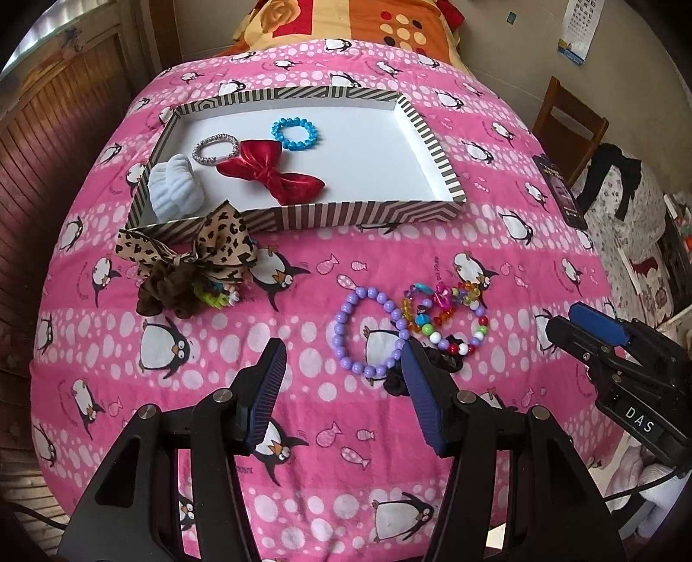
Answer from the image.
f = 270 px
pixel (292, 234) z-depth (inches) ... 9.4
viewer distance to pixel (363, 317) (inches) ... 8.5
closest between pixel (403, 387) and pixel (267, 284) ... pixel (403, 387)
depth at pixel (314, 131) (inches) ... 11.5
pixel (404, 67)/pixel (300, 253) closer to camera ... pixel (300, 253)
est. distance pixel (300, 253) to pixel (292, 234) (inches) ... 0.9
